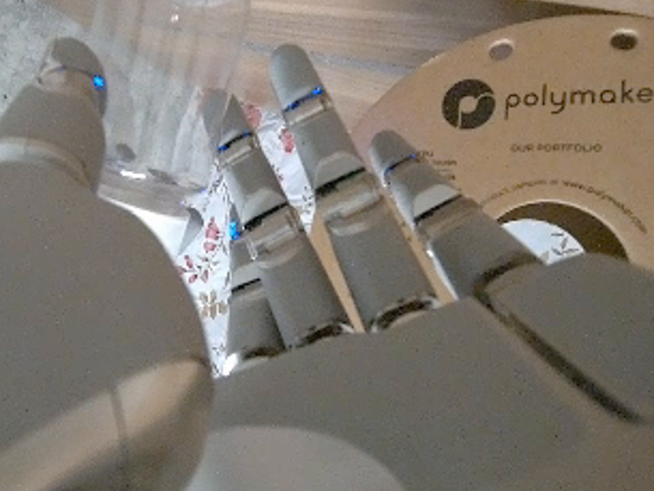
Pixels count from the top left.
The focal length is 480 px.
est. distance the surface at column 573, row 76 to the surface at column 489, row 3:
52 millimeters.
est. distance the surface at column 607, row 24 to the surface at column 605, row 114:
34 millimeters.
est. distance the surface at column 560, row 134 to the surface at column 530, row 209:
29 millimeters.
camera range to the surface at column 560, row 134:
214 millimeters.
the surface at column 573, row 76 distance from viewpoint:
215 millimeters.
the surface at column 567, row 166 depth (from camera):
213 millimeters.
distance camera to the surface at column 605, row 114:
212 millimeters.
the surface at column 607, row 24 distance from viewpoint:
214 millimeters.
